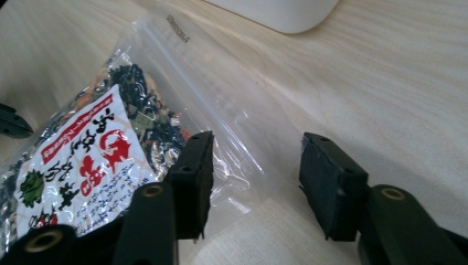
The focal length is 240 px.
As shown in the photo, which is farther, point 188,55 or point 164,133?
point 188,55

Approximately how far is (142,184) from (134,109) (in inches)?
2.12

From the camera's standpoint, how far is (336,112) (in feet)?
0.423

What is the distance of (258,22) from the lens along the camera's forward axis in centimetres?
15.7

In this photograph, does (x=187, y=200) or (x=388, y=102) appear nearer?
(x=187, y=200)

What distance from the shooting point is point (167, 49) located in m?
0.197

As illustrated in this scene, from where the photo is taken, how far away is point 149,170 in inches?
5.76

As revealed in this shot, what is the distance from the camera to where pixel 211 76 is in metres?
0.170

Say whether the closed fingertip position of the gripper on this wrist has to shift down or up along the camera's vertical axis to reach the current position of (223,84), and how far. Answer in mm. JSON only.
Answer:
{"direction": "up", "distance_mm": 39}

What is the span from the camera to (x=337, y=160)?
76 millimetres

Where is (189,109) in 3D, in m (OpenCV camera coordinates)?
(-0.030, -0.016, 0.169)

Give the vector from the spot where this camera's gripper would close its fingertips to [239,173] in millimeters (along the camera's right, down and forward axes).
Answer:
(-6, 17, 28)

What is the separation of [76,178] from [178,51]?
120 mm

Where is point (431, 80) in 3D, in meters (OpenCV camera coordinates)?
(0.096, -0.025, 0.115)

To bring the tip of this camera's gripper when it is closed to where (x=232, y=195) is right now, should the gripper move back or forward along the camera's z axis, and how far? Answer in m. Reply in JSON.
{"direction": "forward", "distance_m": 0.026}

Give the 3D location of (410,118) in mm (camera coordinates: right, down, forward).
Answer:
(85, -7, 114)

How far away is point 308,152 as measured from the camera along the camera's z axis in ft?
0.304

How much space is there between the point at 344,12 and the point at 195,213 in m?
0.143

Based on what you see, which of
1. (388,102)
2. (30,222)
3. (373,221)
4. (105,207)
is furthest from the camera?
(30,222)

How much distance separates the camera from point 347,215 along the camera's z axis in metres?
0.072

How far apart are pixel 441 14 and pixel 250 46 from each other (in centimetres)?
10.4

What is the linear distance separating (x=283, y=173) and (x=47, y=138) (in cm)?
19.3

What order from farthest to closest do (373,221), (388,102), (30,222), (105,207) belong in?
(30,222) → (105,207) → (388,102) → (373,221)

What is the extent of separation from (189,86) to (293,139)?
0.085m

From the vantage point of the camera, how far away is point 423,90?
4.55 inches

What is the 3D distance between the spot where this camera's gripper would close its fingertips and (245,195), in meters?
0.037

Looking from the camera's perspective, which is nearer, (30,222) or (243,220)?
(243,220)
